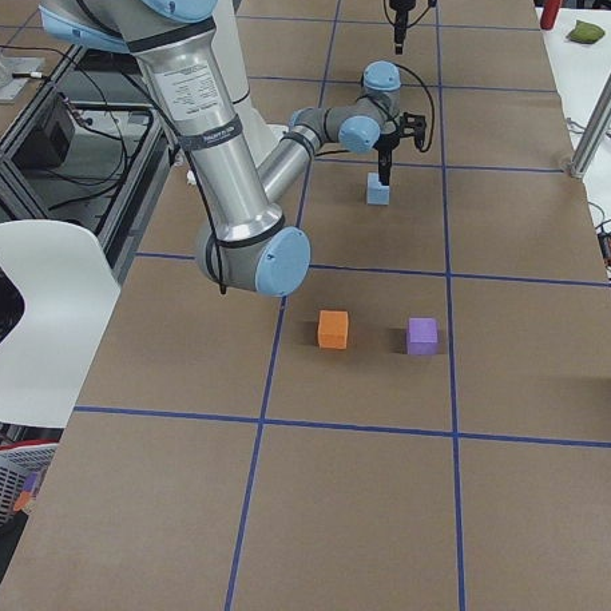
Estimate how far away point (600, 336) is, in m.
1.131
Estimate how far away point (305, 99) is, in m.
1.638
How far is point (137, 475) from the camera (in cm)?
95.6
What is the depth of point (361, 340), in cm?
112.3
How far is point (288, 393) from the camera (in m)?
1.054
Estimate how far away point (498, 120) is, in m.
1.578
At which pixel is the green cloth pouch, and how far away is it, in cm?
(583, 32), 204.1 cm
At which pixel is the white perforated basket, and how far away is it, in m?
(7, 476), 1.663 m
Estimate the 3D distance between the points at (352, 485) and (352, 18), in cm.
175.1
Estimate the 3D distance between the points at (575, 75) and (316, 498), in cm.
180.4
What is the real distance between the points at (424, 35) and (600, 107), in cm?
87.2
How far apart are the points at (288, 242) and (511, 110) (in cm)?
115.4
